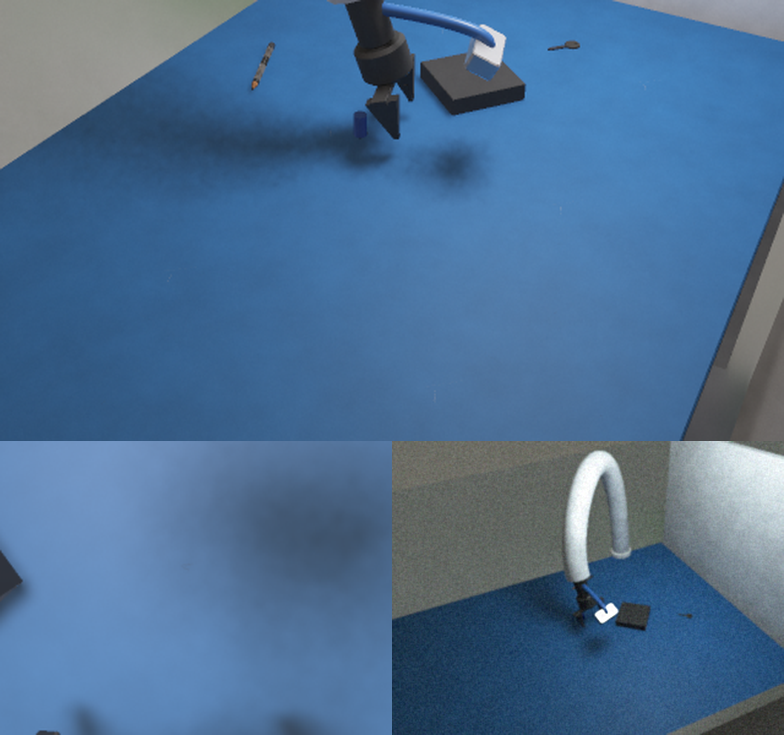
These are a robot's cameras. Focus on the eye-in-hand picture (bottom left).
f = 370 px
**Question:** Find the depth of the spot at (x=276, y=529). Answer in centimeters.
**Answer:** 11.5 cm.

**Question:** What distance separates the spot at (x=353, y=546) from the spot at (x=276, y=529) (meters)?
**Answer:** 0.027 m.

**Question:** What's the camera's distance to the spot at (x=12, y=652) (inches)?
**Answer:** 5.2 in.

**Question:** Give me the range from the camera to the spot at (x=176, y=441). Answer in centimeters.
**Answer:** 10.8 cm.

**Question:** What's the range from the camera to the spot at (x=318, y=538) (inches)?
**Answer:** 4.5 in.

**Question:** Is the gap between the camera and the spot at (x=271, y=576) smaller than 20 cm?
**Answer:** Yep.

